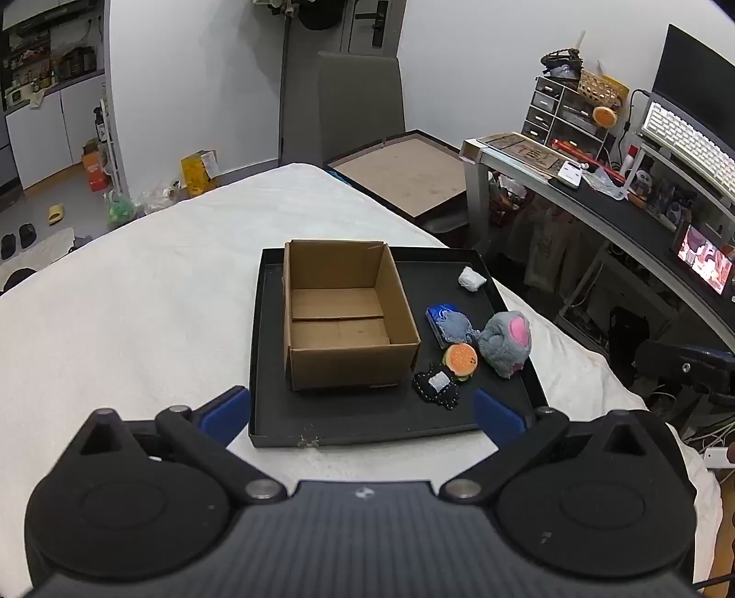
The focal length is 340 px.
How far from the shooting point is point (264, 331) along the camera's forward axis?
1.540 ft

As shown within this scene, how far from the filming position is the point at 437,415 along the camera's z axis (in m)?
0.416

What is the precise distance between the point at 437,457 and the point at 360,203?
0.558m

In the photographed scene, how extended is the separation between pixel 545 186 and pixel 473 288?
222 millimetres

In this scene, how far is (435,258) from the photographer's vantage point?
61.5cm

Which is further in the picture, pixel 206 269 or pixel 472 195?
pixel 472 195

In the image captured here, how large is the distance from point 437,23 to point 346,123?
0.486m

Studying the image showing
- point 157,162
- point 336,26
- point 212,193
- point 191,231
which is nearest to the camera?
point 191,231

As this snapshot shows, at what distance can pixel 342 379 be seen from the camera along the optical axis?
1.287ft

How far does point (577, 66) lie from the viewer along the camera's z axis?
533mm

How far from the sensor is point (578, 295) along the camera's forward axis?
78.1 cm

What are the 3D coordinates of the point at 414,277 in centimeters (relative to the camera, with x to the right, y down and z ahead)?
(8.9, -5.0, 58.7)

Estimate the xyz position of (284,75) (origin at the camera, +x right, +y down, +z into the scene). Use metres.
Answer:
(-0.403, -1.188, 1.436)

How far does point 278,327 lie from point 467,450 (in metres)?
0.306

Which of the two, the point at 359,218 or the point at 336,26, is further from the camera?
the point at 336,26

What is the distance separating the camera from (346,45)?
1.097 meters

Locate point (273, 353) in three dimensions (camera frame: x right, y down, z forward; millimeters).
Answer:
(-120, 62, 447)

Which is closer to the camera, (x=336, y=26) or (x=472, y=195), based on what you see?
(x=472, y=195)

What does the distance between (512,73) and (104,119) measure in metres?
1.728

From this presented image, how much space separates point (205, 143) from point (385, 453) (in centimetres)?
160.2

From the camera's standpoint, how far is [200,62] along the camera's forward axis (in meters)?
1.107

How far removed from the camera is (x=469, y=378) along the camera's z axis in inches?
18.19

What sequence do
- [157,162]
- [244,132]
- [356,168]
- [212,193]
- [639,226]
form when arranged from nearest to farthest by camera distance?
[639,226], [212,193], [356,168], [157,162], [244,132]
